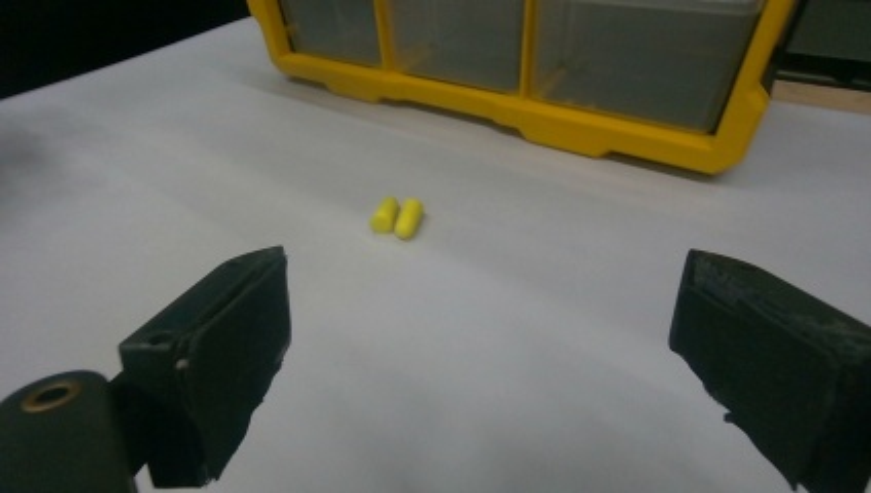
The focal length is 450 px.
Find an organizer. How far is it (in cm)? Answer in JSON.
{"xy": [613, 77], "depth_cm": 26.7}
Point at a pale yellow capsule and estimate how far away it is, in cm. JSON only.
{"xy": [383, 220], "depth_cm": 24.8}
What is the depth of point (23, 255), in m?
0.26
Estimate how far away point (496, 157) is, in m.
0.30
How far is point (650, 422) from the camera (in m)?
0.16
